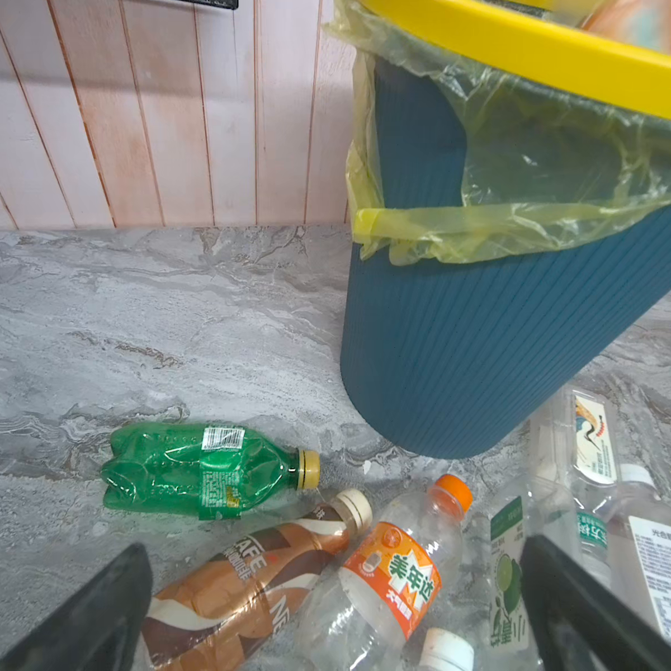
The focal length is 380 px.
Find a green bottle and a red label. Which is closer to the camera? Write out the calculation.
Green bottle: pixel (207, 471), depth: about 28.7 cm
Red label: pixel (389, 562), depth: about 24.2 cm
Depths: 24.2 < 28.7
Closer: red label
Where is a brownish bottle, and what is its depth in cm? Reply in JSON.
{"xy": [218, 613], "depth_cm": 21.2}
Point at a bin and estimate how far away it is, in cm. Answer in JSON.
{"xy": [482, 308], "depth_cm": 21.9}
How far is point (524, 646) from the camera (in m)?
0.226
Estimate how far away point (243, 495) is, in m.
0.290
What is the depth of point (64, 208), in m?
0.510
